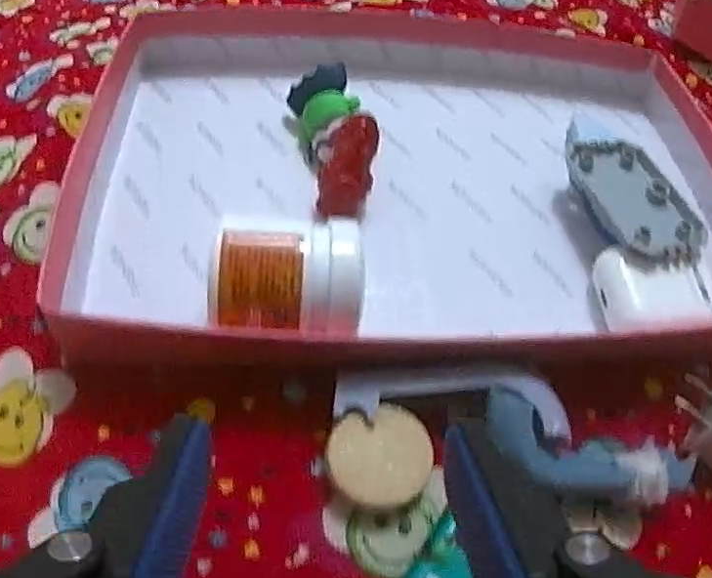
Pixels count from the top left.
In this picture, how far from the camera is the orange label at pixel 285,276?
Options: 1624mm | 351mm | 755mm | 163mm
163mm
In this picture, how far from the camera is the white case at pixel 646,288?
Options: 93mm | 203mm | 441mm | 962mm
203mm
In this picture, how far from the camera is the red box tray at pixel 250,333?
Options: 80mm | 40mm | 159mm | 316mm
159mm
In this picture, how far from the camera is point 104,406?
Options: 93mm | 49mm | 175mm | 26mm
175mm
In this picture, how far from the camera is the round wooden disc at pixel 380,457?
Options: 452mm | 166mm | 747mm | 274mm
166mm
